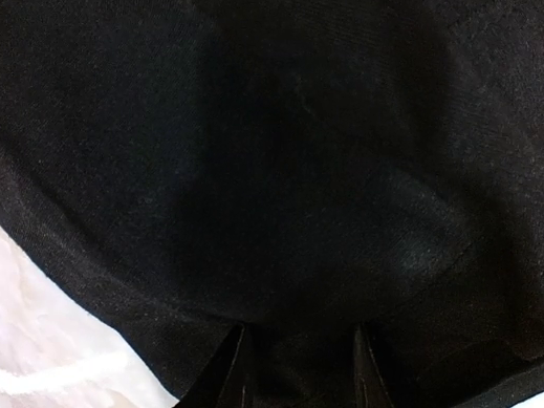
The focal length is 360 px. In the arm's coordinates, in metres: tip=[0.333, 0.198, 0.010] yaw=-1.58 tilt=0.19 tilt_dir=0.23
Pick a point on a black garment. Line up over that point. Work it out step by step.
Black garment: pixel (302, 125)
Going straight down, the gripper lands at: (302, 339)
Offset right in the picture: about 0.000 m
Offset up in the picture: about 0.060 m
Picture right, in the arm's axes = (cos(yaw), sin(yaw)) = (cos(-1.58), sin(-1.58)) = (-0.009, -1.000)
Picture up, in the arm's axes = (-sin(yaw), cos(yaw)) = (1.000, -0.009)
Move = offset right * picture right + offset up * picture up = 0.000 * (-0.009, -1.000) + 0.060 * (1.000, -0.009) = (0.060, -0.001) m
Target = tip + move = (0.333, 0.198) + (0.060, -0.001) = (0.393, 0.197) m
Distance to move = sqrt(0.060^2 + (-0.001)^2) = 0.060 m
Lined up before the move (within 0.02 m)? 0.060 >= 0.02, so no
